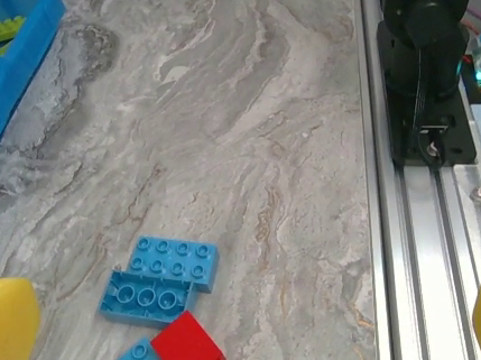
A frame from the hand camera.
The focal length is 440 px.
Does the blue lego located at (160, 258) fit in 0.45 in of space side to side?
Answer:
no
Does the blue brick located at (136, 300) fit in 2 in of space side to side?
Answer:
yes
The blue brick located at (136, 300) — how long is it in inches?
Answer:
2.6 in
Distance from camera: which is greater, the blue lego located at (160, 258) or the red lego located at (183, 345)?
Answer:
the blue lego
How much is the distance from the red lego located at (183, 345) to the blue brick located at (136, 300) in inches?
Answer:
2.2 in
